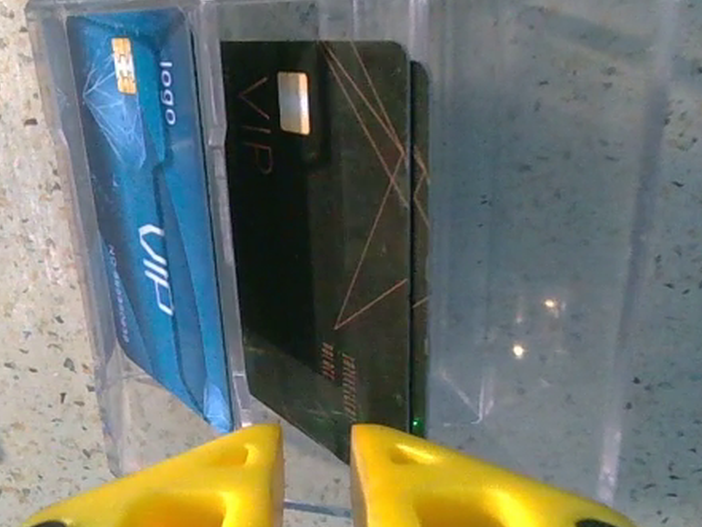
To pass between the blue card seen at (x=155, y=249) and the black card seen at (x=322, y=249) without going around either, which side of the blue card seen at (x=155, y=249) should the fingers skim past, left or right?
Right
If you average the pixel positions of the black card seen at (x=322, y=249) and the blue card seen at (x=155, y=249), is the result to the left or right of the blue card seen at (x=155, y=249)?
Right
